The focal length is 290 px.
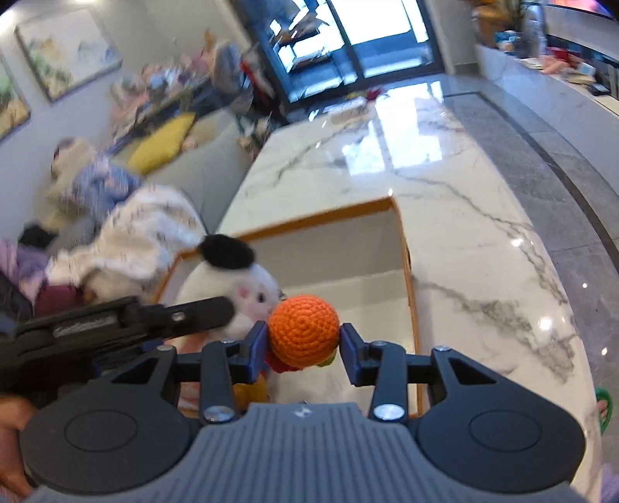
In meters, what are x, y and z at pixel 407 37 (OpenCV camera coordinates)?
(0.983, -2.132, 2.040)

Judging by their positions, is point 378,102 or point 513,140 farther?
point 513,140

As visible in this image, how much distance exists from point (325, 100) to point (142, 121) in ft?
5.274

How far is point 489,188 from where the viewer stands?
386 millimetres

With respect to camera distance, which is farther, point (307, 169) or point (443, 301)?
point (307, 169)

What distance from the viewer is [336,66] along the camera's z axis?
85.94 inches

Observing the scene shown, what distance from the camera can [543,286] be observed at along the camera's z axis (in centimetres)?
25.0

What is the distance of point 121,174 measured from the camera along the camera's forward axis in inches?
48.09

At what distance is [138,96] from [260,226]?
1.979 metres

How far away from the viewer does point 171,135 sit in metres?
1.427

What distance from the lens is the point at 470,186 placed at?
40.7 cm

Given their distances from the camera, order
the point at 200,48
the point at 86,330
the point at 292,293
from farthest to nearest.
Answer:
the point at 200,48, the point at 292,293, the point at 86,330

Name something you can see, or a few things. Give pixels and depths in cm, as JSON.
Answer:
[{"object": "crocheted orange ball", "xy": [303, 329], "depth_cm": 11.6}, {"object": "marble table", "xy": [464, 232], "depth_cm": 35.5}]

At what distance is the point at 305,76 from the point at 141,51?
156.8 centimetres

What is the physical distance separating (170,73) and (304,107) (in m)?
1.277

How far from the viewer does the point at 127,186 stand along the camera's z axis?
3.990ft

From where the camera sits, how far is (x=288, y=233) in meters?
0.336

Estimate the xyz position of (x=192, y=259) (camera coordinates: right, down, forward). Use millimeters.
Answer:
(-159, 0, 387)
